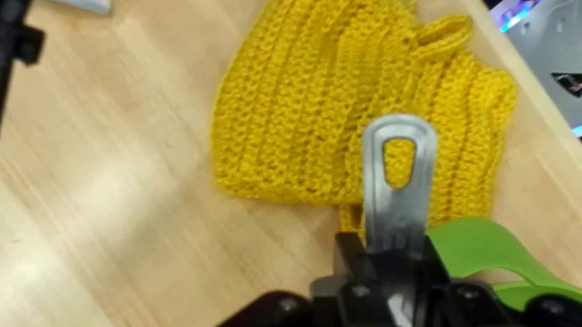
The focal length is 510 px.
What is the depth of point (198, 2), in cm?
34.2
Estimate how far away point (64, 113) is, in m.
0.311
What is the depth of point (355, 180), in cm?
31.4
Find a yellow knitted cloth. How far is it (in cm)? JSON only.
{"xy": [339, 63], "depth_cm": 31.6}
